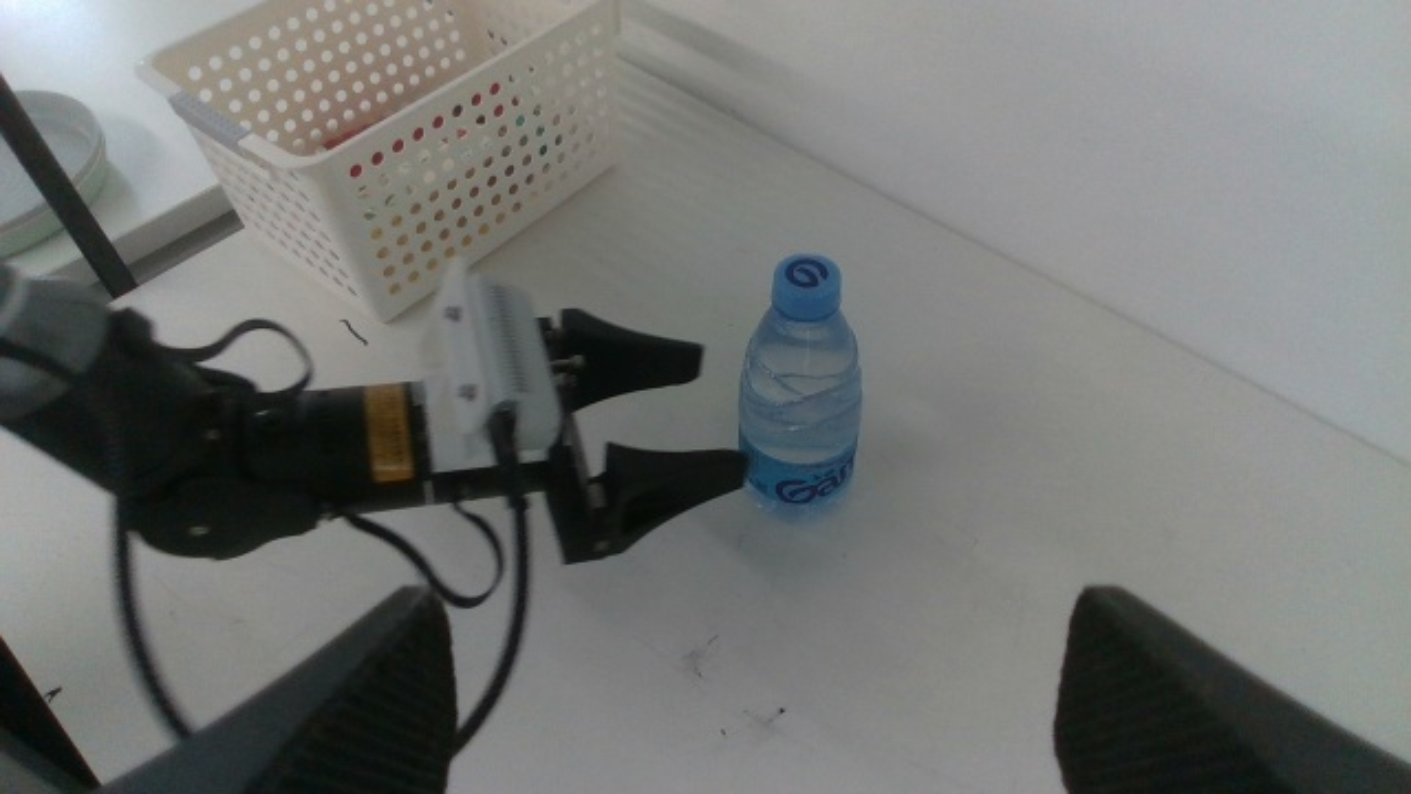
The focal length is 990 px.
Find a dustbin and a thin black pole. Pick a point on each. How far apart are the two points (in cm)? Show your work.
Dustbin: at (397, 133), depth ≈ 58.2 cm
Thin black pole: at (54, 179), depth ≈ 62.3 cm
Gap across the image ≈ 22.7 cm
Depth gap = 62.3 - 58.2 = 4.1 cm
Total distance = √(gap across the image² + depth gap²) = √(22.7² + 4.1²) = 23.1 cm
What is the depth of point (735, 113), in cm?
81.4
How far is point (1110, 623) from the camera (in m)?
0.105
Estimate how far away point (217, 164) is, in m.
0.640
